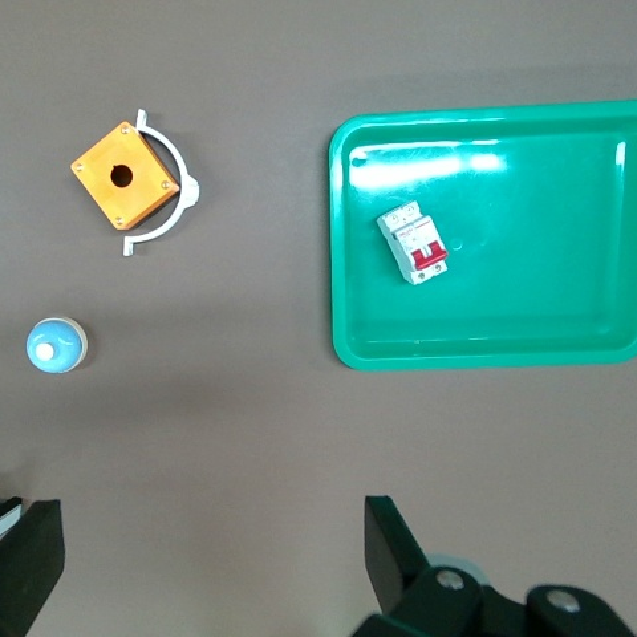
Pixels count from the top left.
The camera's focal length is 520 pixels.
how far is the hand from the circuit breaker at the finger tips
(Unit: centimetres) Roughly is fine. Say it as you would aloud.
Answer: thirty-nine centimetres
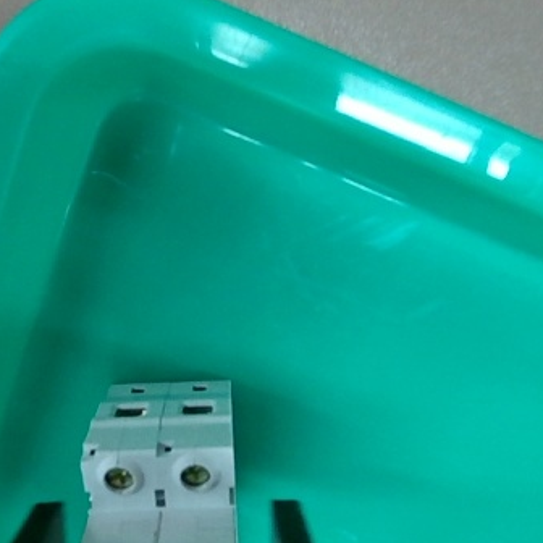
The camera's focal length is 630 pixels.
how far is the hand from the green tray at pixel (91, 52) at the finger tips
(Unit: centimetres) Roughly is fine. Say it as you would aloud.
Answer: twelve centimetres
